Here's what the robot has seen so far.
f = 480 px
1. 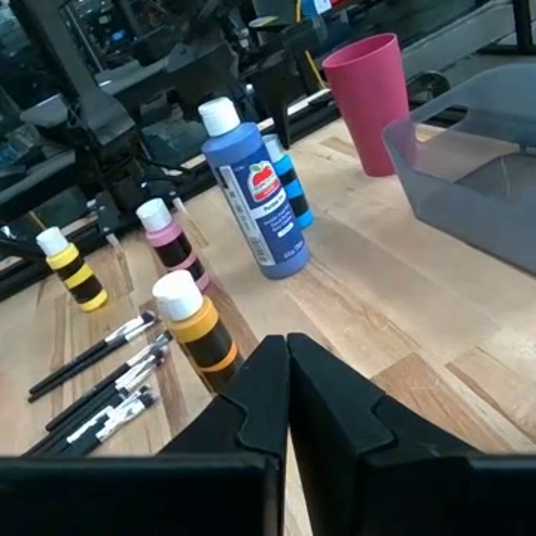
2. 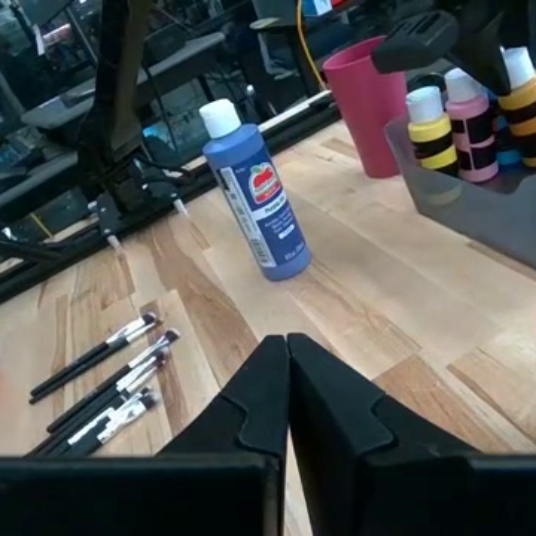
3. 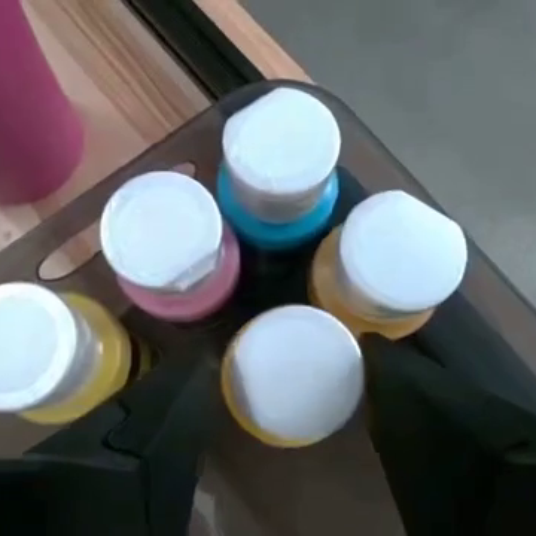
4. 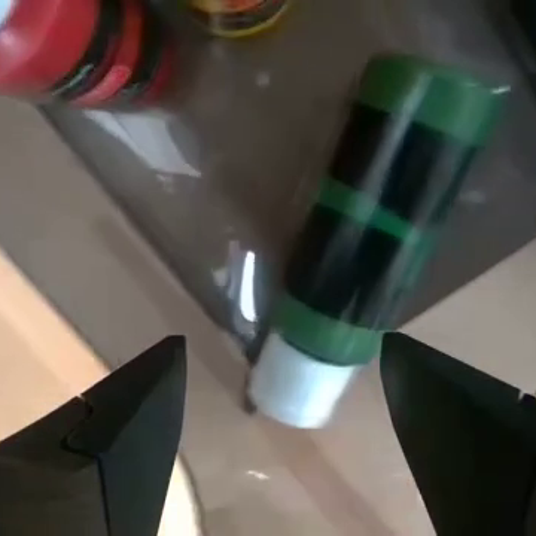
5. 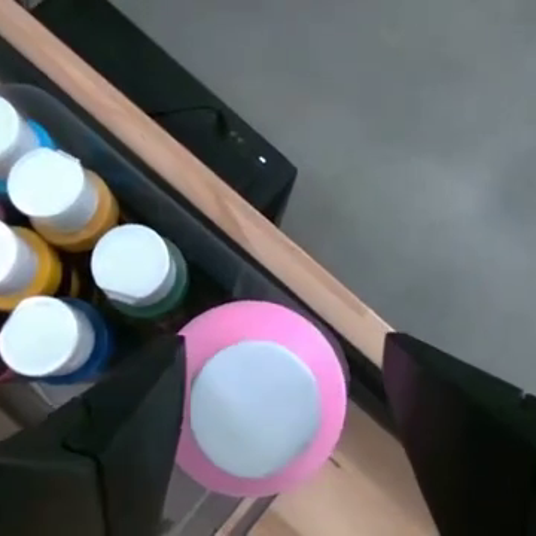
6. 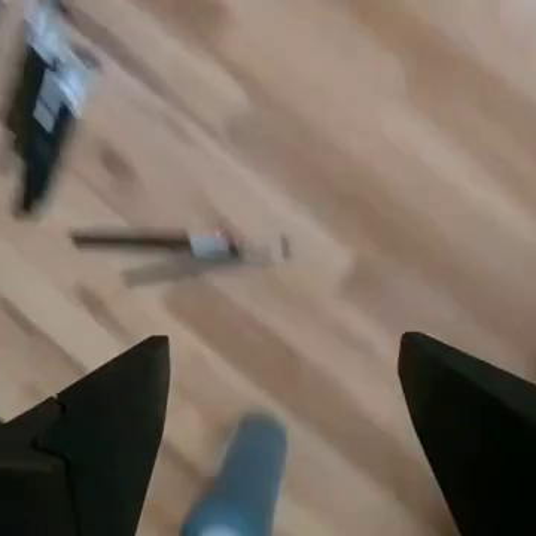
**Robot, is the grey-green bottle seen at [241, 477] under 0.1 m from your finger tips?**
No

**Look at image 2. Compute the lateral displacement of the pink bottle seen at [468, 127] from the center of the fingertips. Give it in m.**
Right: 0.178 m

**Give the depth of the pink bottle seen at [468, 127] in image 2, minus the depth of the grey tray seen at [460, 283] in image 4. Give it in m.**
0.256 m

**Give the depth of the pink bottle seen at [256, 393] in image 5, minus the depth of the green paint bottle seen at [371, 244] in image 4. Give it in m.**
-0.031 m

